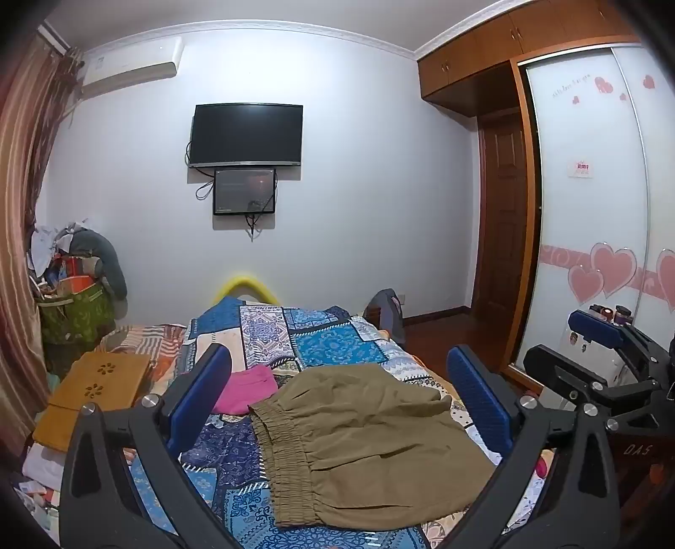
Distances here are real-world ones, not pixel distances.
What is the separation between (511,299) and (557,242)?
105.1 cm

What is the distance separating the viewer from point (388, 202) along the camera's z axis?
6.273ft

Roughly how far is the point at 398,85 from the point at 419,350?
2.15m

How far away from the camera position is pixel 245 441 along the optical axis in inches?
15.27

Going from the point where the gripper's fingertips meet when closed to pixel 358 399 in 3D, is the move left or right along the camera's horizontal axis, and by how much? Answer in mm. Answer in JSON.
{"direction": "right", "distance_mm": 38}

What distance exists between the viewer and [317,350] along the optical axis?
2.473 ft

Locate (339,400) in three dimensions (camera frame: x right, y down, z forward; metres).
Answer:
(0.000, 0.252, 0.467)

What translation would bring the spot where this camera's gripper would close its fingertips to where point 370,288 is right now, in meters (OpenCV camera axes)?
(0.241, 0.094, 1.877)

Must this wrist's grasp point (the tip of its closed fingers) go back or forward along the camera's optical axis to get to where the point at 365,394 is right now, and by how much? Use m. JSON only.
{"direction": "forward", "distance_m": 0.359}

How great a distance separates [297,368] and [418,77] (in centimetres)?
243.6

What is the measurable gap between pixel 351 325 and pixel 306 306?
956 millimetres

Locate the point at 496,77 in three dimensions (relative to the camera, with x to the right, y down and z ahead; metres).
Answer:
(1.106, -1.364, 1.171)

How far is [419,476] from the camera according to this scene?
0.919ft

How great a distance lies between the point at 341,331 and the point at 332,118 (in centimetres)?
149.0

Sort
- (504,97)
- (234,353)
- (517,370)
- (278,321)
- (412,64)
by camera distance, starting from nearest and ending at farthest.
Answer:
(234,353), (278,321), (517,370), (504,97), (412,64)

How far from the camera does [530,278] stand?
117.4 cm

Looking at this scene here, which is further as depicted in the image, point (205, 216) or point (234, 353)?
point (205, 216)

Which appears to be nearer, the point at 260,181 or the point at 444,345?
the point at 260,181

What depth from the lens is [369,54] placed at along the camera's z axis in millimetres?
1573

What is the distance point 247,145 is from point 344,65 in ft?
3.35

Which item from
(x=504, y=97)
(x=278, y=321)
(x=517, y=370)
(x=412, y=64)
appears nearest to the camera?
(x=278, y=321)

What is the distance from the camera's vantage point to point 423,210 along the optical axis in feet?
6.70

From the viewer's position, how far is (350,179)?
1.76 meters

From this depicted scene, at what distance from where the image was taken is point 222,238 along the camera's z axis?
1542 millimetres

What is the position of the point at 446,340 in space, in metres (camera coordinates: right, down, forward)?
(0.885, 0.559, 1.949)

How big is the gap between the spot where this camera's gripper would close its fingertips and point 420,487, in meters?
0.32

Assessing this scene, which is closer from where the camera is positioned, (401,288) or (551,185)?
(551,185)
